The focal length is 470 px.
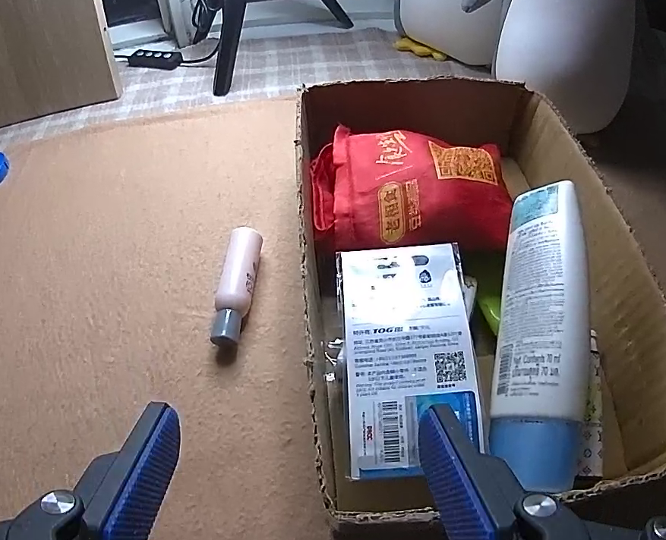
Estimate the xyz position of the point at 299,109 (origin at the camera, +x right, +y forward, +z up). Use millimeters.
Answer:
(-19, 272, 97)

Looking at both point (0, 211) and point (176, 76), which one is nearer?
point (0, 211)

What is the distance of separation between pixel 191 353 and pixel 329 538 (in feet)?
0.413

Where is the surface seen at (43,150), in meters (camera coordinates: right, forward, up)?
(-0.274, 0.377, 0.119)

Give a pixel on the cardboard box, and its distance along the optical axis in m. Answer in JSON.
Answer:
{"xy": [652, 296], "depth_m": 0.199}

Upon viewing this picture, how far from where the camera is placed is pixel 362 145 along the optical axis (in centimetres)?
27.0

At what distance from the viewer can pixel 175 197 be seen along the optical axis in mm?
326

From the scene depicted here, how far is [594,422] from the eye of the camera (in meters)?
0.202

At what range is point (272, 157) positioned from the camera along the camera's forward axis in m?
0.348

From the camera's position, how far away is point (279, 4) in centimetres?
50.4

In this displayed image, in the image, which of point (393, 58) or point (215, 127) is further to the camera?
point (393, 58)

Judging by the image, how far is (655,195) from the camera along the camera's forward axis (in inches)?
12.88

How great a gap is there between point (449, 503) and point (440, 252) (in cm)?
15.3

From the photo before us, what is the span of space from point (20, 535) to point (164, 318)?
21.6cm

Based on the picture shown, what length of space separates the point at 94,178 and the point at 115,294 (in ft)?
0.425

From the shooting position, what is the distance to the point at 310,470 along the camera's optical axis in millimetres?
212

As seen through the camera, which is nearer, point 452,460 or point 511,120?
point 452,460

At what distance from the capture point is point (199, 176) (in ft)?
1.113
